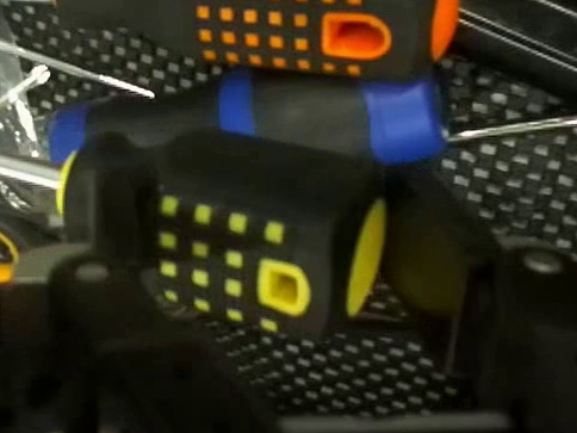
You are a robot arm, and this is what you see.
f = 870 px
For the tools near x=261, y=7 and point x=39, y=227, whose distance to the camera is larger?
point x=39, y=227
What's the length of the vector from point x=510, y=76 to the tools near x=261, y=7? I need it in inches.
approx. 2.8 inches
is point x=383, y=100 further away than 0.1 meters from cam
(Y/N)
Y
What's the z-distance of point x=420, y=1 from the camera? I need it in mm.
approx. 222 millimeters
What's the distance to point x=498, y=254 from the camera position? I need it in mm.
approx. 133 millimeters
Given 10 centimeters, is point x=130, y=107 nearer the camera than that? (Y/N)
N
